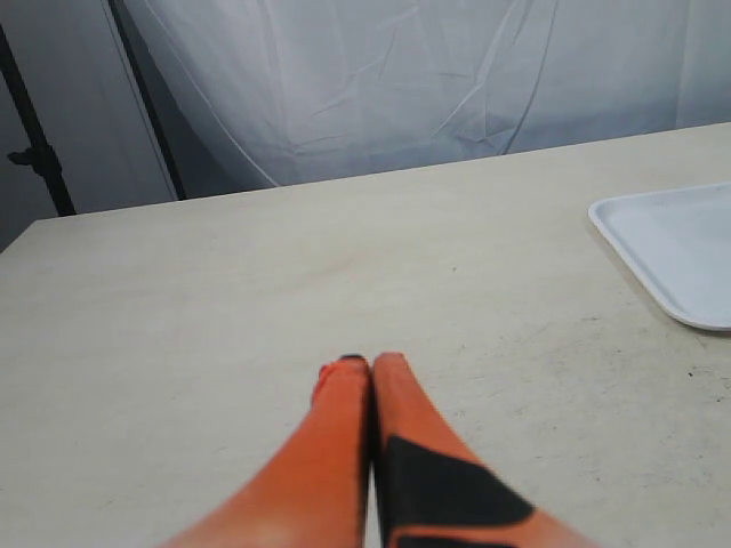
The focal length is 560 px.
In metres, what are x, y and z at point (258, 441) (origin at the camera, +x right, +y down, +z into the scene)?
(-0.067, 0.123, 0.362)

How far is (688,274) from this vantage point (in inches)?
17.71

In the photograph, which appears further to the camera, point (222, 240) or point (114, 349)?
point (222, 240)

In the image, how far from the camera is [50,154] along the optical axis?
762mm

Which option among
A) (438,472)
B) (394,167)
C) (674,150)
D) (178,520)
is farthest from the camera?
(394,167)

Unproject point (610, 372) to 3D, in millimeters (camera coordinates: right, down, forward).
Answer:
(163, 82, 373)

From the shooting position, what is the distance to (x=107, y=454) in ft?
1.21

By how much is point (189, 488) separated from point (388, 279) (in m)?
0.24

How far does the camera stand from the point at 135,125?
78.9 centimetres

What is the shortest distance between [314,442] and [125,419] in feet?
1.19

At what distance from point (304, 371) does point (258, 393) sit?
3.6cm

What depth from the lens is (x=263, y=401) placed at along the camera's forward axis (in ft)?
1.29

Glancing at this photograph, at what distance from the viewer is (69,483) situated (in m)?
0.35

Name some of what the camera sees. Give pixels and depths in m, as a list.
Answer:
- tray (674, 244): 0.487 m
- dark stand (30, 126): 0.733 m

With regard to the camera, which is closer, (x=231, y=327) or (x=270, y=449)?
(x=270, y=449)

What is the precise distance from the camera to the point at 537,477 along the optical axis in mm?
312

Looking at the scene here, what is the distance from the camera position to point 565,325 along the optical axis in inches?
16.47

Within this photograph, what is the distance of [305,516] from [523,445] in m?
0.30
